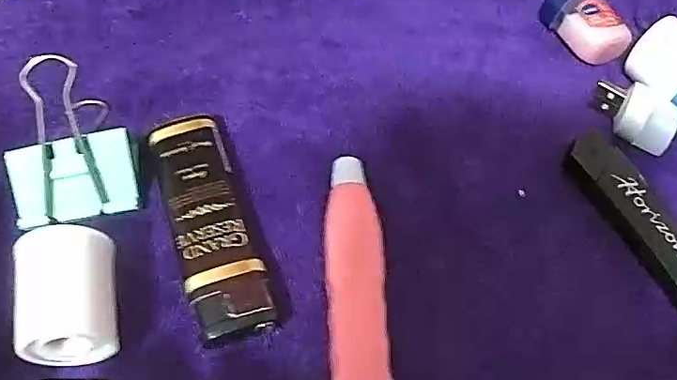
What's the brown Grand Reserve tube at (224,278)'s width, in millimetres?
22 millimetres
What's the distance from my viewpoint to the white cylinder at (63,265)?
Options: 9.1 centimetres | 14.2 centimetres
14.2 centimetres
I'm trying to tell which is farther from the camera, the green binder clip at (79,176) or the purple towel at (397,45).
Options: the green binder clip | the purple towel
the purple towel
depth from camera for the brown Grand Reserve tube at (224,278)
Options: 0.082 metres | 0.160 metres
0.160 metres
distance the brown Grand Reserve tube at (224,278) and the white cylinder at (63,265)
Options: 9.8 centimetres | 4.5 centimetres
4.5 centimetres
